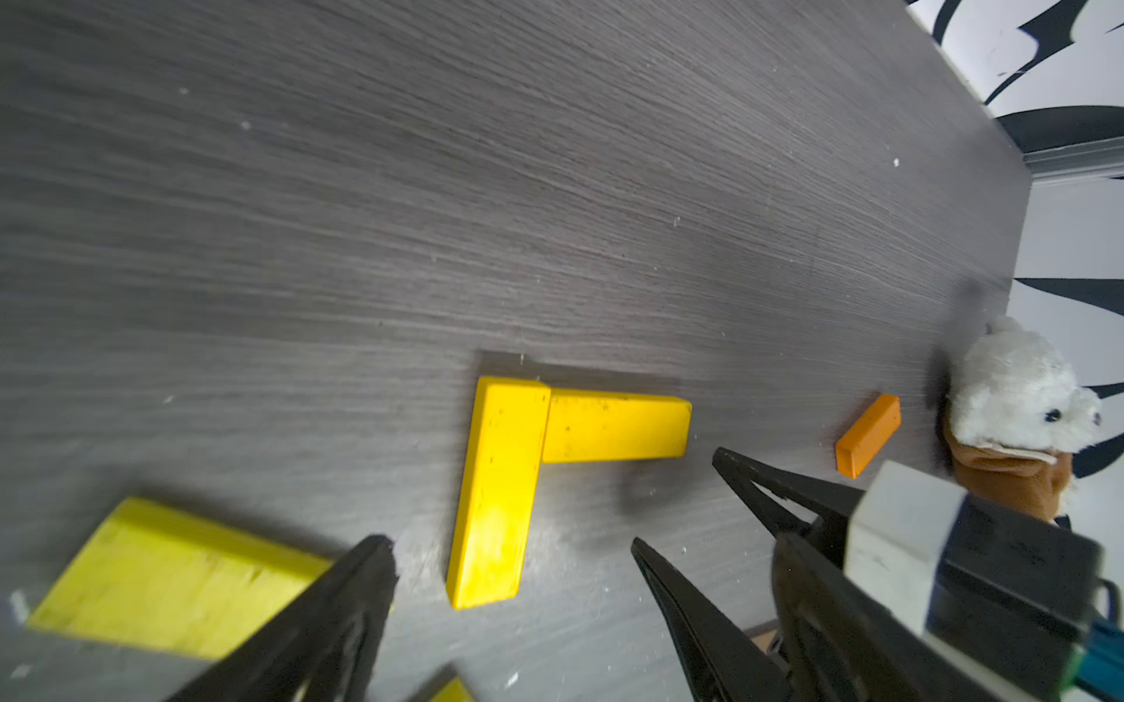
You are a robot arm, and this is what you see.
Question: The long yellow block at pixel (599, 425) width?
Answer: Somewhere near 32 mm.

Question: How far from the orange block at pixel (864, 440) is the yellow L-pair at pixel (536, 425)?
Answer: ~318 mm

